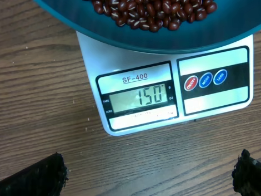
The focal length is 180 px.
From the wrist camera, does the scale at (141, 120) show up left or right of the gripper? left
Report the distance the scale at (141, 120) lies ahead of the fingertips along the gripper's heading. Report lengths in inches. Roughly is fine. 3 in
